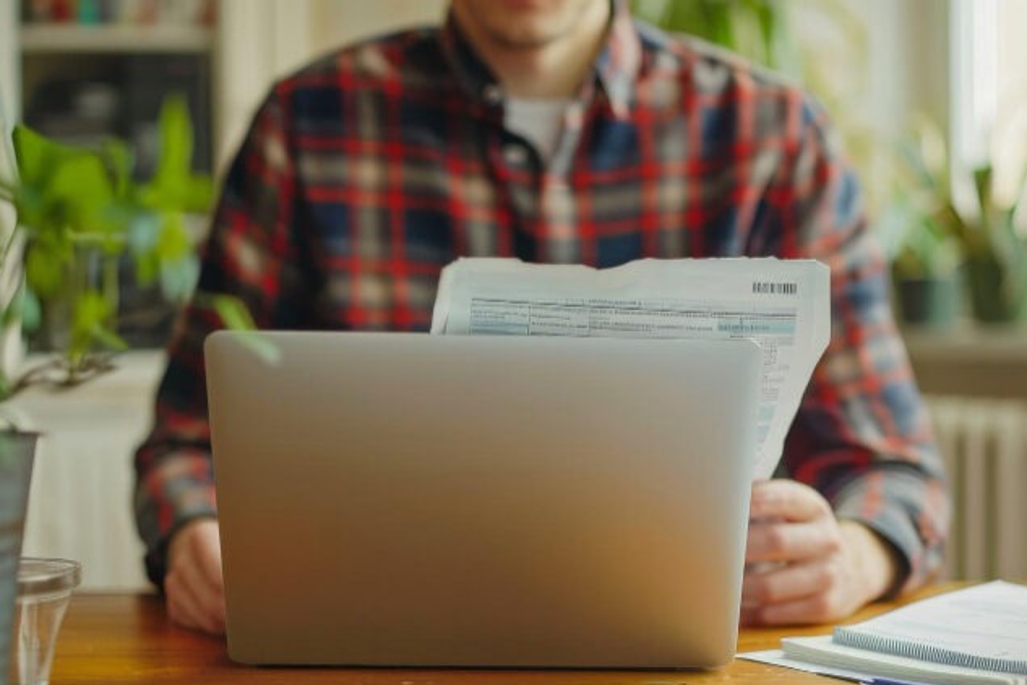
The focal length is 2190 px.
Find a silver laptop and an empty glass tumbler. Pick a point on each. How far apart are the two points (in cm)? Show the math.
Silver laptop: at (484, 497), depth ≈ 123.2 cm
Empty glass tumbler: at (36, 635), depth ≈ 117.5 cm
Difference in the image plane ≈ 24.9 cm
Depth difference = 123.2 - 117.5 = 5.7 cm
Distance = √(difference in the image plane² + depth difference²) = √(24.9² + 5.7²) = 25.5 cm
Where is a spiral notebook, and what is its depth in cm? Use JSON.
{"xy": [1024, 640], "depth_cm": 129.1}
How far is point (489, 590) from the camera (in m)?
1.261
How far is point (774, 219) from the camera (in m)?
1.964
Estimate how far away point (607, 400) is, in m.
1.217
